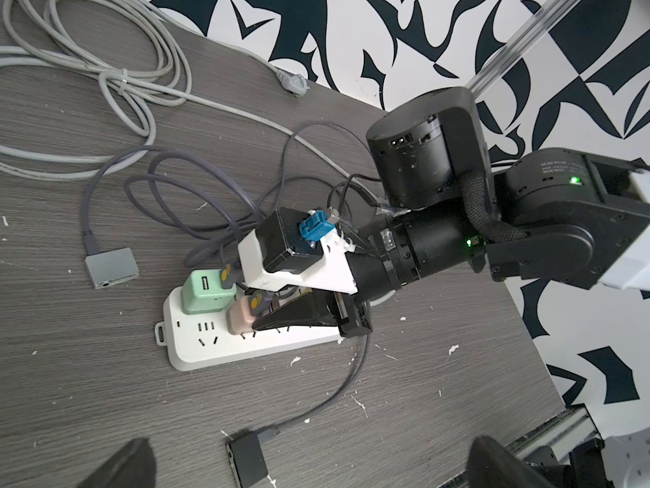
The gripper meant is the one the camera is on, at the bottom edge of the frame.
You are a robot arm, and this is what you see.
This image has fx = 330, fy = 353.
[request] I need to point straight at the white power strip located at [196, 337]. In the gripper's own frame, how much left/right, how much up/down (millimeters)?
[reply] 104mm left, 106mm down
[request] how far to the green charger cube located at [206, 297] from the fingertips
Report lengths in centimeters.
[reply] Approximately 22.3cm
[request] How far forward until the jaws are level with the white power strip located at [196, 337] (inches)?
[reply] Approximately 7.6in
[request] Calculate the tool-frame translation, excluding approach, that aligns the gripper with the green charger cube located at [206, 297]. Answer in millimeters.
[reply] 89mm left, 64mm down
